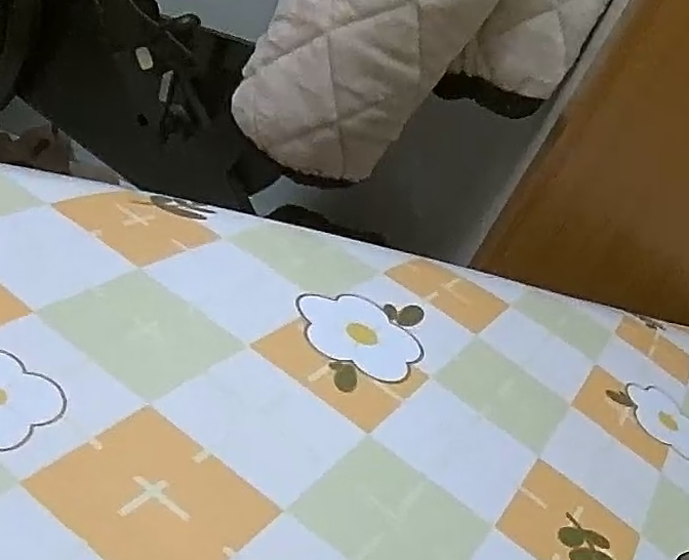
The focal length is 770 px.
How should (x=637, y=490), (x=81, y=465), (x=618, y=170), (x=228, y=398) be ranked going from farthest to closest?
(x=618, y=170), (x=637, y=490), (x=228, y=398), (x=81, y=465)

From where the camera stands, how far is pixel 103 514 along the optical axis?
7.57 inches

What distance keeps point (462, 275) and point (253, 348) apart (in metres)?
0.165

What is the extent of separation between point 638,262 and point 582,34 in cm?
24.7

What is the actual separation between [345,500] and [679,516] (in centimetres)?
17.3

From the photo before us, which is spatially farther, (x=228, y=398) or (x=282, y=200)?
(x=282, y=200)

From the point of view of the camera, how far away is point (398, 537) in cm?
23.1

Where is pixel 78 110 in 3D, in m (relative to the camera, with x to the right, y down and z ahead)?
(-0.355, -0.244, 0.991)

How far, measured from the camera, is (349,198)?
119.8 centimetres

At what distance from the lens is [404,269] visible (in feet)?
1.264

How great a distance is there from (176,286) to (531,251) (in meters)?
0.393

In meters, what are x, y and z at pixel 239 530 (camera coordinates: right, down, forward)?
(-0.030, 0.070, 0.208)

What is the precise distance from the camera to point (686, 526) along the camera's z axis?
30.7cm

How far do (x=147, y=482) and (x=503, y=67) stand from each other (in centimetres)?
61.7

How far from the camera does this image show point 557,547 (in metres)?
0.260

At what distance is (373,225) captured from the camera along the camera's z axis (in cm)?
120.7

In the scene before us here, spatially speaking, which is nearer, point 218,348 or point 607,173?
point 218,348

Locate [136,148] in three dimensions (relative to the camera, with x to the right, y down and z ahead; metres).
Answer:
(-0.266, -0.179, 0.972)

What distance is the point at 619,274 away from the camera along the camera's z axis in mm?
609

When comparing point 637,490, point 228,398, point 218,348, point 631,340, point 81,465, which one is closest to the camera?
point 81,465

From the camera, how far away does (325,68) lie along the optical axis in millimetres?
684

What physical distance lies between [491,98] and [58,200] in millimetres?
536

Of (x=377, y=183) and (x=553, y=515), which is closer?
(x=553, y=515)
